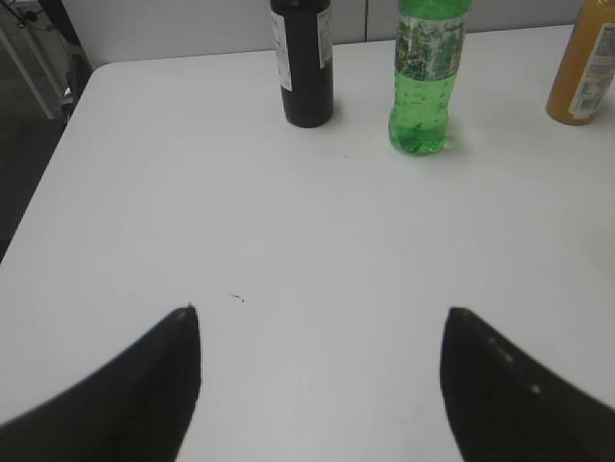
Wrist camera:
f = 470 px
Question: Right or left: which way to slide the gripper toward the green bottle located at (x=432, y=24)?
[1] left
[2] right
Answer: [2] right

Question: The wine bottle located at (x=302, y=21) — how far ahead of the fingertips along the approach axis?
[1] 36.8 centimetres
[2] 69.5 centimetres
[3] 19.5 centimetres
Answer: [1] 36.8 centimetres

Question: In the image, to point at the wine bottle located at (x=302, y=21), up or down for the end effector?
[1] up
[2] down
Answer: [1] up

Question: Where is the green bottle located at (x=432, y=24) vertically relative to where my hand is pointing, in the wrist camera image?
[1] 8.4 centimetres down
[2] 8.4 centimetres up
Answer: [2] 8.4 centimetres up

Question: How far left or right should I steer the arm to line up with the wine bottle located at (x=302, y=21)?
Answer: 1.2 centimetres to the left

